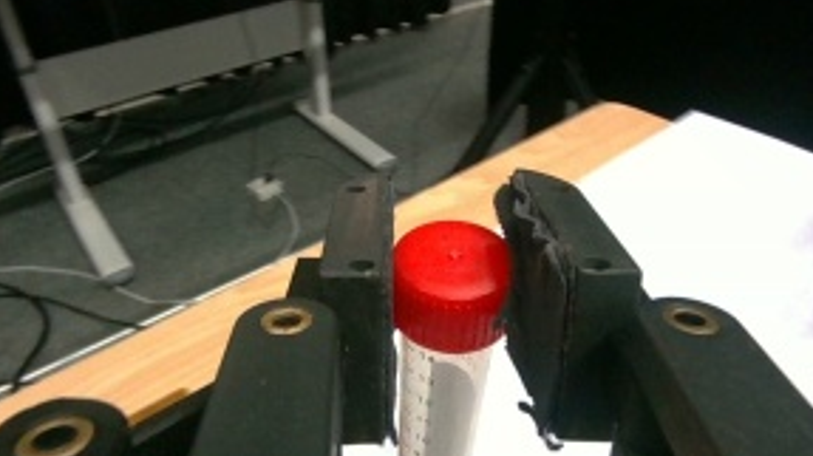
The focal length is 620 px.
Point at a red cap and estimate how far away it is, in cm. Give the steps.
Location: (448, 253)
Opposite edges: (451, 222), (451, 352)
Apparent size = 352 - 222 = 130 px
Physical size ~ 2.1 cm
Distance from the camera = focal length * physical size / apparent size = 620 * 2.1 / 130 = 10.0 cm
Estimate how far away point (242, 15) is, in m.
1.683
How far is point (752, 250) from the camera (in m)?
0.455
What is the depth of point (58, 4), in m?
1.664
